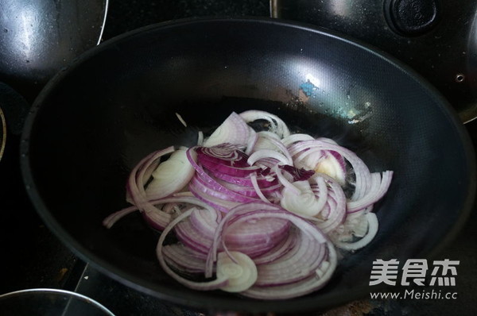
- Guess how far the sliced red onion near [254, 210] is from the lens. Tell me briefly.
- About 53.3 cm from the camera.
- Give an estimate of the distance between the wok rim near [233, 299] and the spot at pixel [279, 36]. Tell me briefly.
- ~28.2 cm
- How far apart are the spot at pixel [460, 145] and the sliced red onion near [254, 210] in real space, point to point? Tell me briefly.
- Close to 16.8 cm.
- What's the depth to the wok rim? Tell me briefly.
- Approximately 44.7 cm.
